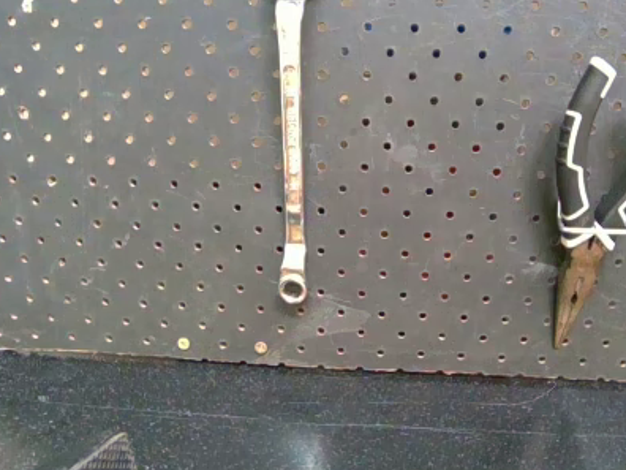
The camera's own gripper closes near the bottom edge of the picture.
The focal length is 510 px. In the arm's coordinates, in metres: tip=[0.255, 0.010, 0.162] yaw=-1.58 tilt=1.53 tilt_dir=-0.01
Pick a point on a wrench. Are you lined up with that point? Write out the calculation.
Wrench: at (290, 143)
Where the gripper would land if lowered vertically: below the image
Gap right in the image ≈ -0.061 m
Gap up in the image ≈ 0.223 m
Image right, in the arm's axes = (cos(yaw), sin(yaw)) = (cos(-1.58), sin(-1.58)) = (-0.009, -1.000)
Image up, in the arm's axes = (-sin(yaw), cos(yaw)) = (1.000, -0.009)
Move = gap right * image right + gap up * image up = -0.061 * (-0.009, -1.000) + 0.223 * (1.000, -0.009) = (0.224, 0.059) m
Target = tip + move = (0.255, 0.010) + (0.224, 0.059) = (0.479, 0.069) m
Distance to move = sqrt(0.224^2 + 0.059^2) = 0.232 m
Lined up (within 0.02 m)? 0.232 >= 0.02, so no
